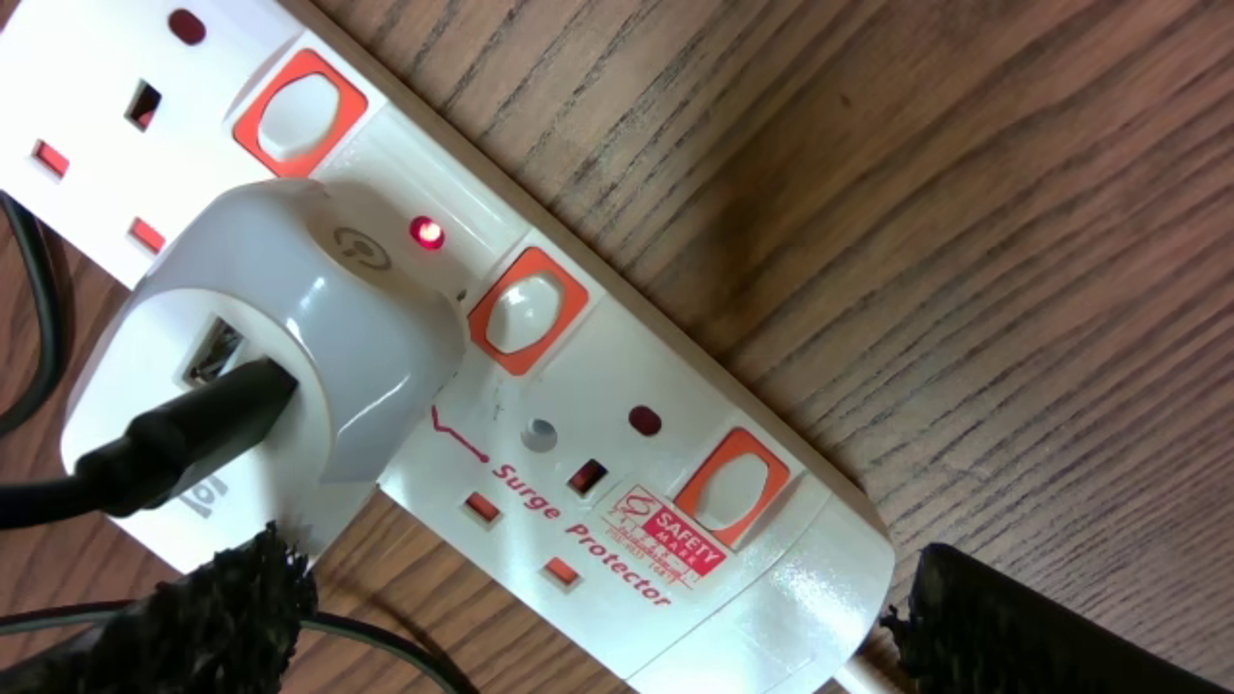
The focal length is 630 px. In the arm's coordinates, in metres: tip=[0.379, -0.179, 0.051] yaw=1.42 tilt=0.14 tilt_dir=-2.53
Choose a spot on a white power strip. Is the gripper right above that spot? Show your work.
White power strip: at (606, 473)
Where the gripper would land: (626, 471)
Gap right in the picture ~ -0.004 m
Gap up in the picture ~ -0.001 m
Picture right, in the arm's axes = (cos(yaw), sin(yaw)) = (cos(1.42), sin(1.42)) = (0.150, 0.989)
Picture up, in the arm's axes = (-sin(yaw), cos(yaw)) = (-0.989, 0.150)
Move = gap right * picture right + gap up * picture up = -0.004 * (0.150, 0.989) + (-0.001) * (-0.989, 0.150) = (0.000, -0.004) m
Goal = tip + move = (0.379, -0.179) + (0.000, -0.004) = (0.379, -0.183) m
Distance to move = sqrt(0.000**2 + (-0.004)**2) = 0.004 m
Lined up (within 0.02 m)? 0.004 < 0.02, so yes
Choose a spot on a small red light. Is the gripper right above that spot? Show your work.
Small red light: at (427, 230)
Where the gripper would land: (626, 471)
Gap right in the picture ~ -0.037 m
Gap up in the picture ~ 0.047 m
Picture right, in the arm's axes = (cos(yaw), sin(yaw)) = (cos(1.42), sin(1.42)) = (0.150, 0.989)
Picture up, in the arm's axes = (-sin(yaw), cos(yaw)) = (-0.989, 0.150)
Move = gap right * picture right + gap up * picture up = -0.037 * (0.150, 0.989) + 0.047 * (-0.989, 0.150) = (-0.052, -0.030) m
Goal = tip + move = (0.379, -0.179) + (-0.052, -0.030) = (0.327, -0.209) m
Distance to move = sqrt((-0.052)**2 + (-0.030)**2) = 0.060 m
Lined up (within 0.02 m)? 0.060 >= 0.02, so no
